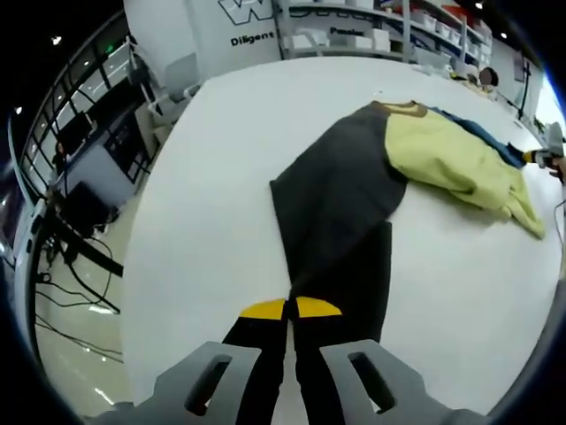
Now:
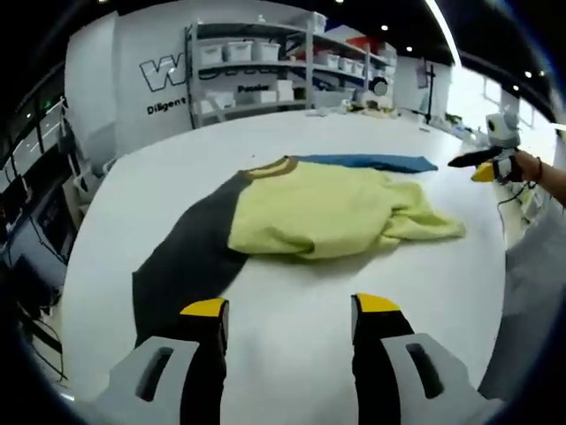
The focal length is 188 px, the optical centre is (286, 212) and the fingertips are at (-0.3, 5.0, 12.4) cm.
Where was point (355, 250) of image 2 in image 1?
[494, 207]
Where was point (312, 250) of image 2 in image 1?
[470, 192]
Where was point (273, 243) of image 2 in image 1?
[437, 174]
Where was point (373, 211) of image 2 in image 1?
[500, 180]
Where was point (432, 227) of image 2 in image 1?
[528, 218]
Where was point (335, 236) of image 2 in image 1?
[487, 188]
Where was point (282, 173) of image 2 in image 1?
[416, 116]
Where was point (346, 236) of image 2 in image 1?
[492, 191]
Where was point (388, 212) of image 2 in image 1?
[508, 187]
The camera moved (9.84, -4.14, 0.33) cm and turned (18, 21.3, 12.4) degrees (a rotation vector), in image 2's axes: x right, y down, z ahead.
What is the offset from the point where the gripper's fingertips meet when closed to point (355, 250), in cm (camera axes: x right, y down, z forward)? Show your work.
Match in image 1: (494, 207)
Lens distortion: too large to triangulate
Depth ~ 17.9 cm
Right of the camera ~ 7.0 cm
Down from the camera ~ 3.8 cm
Offset = (right, down, depth) - fingertips = (7.0, 3.8, 17.9) - (-0.3, 5.0, 12.4) = (7.3, -1.2, 5.5) cm
Is that point where the fingertips would close? no
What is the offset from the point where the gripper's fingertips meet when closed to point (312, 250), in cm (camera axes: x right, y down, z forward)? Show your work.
Match in image 1: (470, 192)
Lens distortion: too large to triangulate
Depth ~ 17.4 cm
Right of the camera = (x - centre x) * depth / focal length = (312 - 286) * 17.4 / 188 = 2.4 cm
Down from the camera = (y - centre y) * depth / focal length = (250 - 212) * 17.4 / 188 = 3.5 cm
Offset = (right, down, depth) - fingertips = (2.4, 3.5, 17.4) - (-0.3, 5.0, 12.4) = (2.7, -1.5, 5.0) cm
Is that point where the fingertips would close? no
